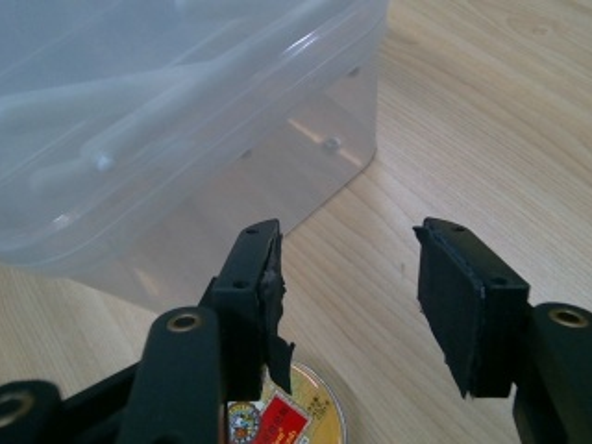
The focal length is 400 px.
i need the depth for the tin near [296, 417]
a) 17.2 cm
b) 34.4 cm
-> a
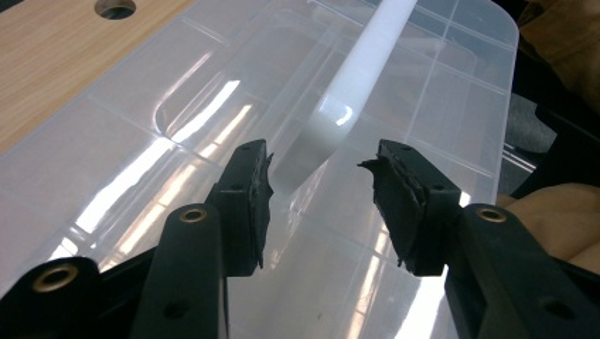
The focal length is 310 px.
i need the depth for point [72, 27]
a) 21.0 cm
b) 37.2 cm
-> b
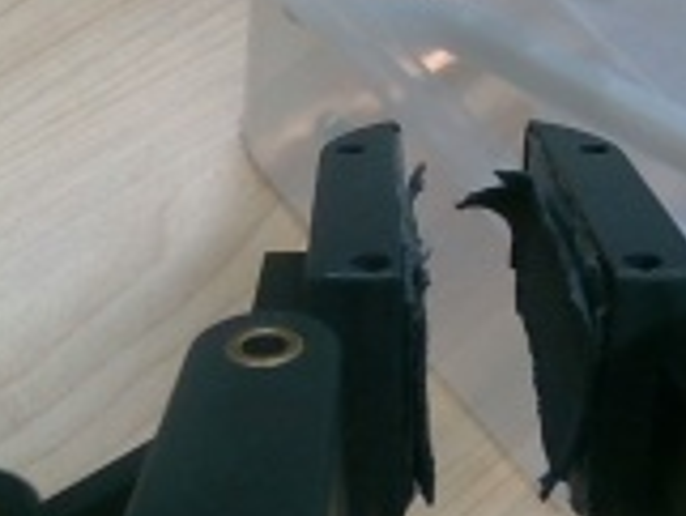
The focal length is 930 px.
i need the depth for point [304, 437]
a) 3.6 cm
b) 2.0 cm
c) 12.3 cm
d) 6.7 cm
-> d
